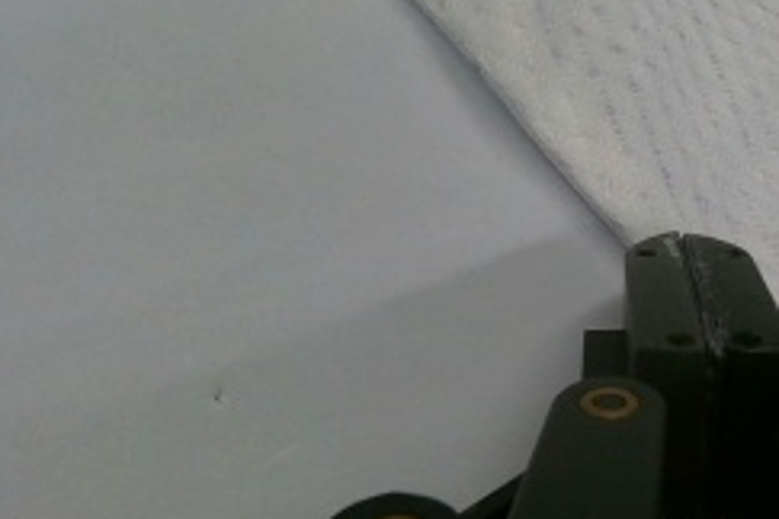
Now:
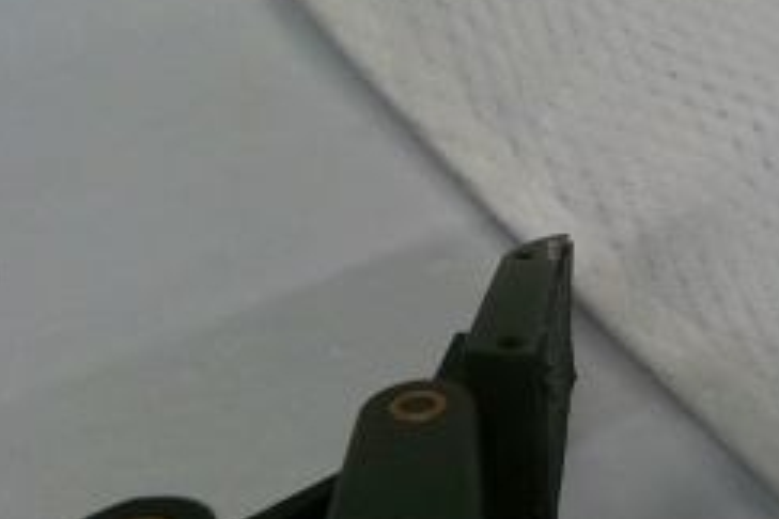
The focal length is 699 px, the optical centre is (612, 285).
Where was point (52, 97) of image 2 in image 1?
[255, 198]
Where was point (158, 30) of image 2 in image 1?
[354, 119]
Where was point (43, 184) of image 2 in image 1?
[252, 295]
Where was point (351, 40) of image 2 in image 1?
[545, 126]
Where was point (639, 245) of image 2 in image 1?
out of view
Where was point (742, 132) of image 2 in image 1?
out of view
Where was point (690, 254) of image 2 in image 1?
out of view
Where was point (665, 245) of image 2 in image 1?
out of view
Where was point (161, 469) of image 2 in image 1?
out of view
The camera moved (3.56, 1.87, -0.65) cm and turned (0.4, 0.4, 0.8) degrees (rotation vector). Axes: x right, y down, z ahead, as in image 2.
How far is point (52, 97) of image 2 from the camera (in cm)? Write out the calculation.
In image 1: (255, 198)
Lens distortion: small
Corrected for the turn = (255, 198) rotated by (-0.4, -0.4, -0.8) degrees = (248, 208)
Parallax in x = 248 - 52 = 196 px
Pixels from centre = 248 - 612 = -364 px
Depth = (focal length × move right - pixels from centre × move ahead) / parallax = (699 × 3.56 - (-364) × (-0.65)) / 196 = (2488.44 - 236.6) / 196 = 2251.84 / 196 = 11.5 cm
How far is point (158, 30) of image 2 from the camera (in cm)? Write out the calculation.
In image 1: (354, 119)
Lens distortion: small
Corrected for the turn = (354, 119) rotated by (-0.4, -0.4, -0.8) degrees = (347, 127)
Parallax in x = 347 - 158 = 189 px
Pixels from centre = 347 - 612 = -265 px
Depth = (focal length × move right - pixels from centre × move ahead) / parallax = (699 × 3.56 - (-265) × (-0.65)) / 189 = (2488.44 - 172.25) / 189 = 2316.19 / 189 = 12.3 cm
